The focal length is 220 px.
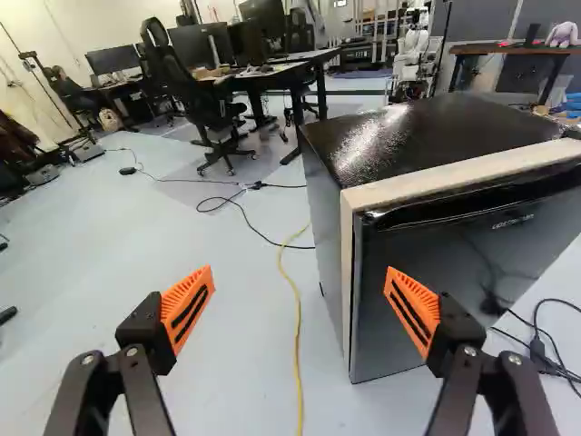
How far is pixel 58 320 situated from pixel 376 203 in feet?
5.933

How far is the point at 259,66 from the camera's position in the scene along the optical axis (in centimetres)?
177.5

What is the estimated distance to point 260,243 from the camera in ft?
4.615

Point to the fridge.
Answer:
[318,219]

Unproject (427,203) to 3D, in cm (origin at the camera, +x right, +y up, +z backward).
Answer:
(16.9, 3.0, -28.7)

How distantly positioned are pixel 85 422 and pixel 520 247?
0.565 m

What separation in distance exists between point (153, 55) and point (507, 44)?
3.343m

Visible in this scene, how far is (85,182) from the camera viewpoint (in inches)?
105.36

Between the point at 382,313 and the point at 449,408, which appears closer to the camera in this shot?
the point at 449,408

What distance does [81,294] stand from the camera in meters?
1.303

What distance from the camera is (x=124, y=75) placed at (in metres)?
3.777

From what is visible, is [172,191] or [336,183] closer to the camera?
[336,183]

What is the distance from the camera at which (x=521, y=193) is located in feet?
0.975

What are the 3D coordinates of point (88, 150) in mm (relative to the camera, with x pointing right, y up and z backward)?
(-3364, 1221, -3374)

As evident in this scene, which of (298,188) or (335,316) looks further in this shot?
(298,188)

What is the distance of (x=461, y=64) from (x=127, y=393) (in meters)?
3.613

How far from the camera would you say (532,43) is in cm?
207.2

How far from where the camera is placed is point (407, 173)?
1.096ft
